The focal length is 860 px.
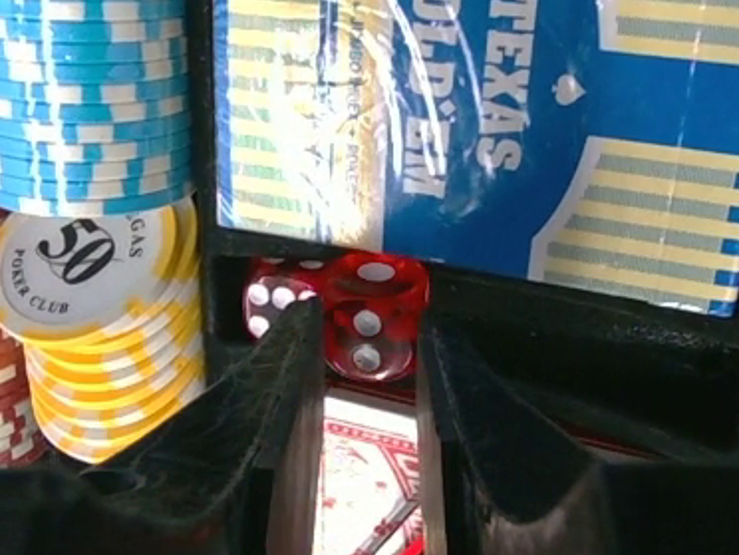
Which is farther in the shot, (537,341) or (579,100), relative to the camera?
(537,341)

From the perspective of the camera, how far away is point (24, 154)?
5.67 inches

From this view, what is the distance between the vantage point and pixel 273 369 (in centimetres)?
11.2

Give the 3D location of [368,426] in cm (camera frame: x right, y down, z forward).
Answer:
(0.0, 2.9, 16.9)

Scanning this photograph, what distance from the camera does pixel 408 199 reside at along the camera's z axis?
14.4cm

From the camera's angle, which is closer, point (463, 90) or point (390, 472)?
point (463, 90)

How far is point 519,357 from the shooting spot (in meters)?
0.160

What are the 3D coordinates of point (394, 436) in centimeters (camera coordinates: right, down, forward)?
(0.5, 3.0, 16.8)

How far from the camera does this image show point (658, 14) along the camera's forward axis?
11.9 centimetres

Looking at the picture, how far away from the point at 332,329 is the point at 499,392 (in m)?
0.040

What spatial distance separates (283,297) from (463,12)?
0.206ft

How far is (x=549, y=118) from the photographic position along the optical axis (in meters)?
0.130

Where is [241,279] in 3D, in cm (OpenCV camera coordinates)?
(-2.5, 0.0, 17.0)

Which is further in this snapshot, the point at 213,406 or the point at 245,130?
the point at 245,130

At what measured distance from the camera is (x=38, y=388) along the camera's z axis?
0.579ft

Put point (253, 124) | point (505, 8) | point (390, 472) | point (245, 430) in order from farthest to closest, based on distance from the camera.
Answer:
point (390, 472)
point (253, 124)
point (505, 8)
point (245, 430)

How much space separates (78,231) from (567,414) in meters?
0.100

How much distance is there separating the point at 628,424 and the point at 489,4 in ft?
0.252

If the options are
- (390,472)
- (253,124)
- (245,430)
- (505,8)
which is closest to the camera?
(245,430)

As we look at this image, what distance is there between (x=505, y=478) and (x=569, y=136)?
6.8 centimetres

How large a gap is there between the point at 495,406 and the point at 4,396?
130 millimetres

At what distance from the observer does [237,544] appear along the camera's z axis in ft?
0.179

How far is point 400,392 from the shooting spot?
162mm
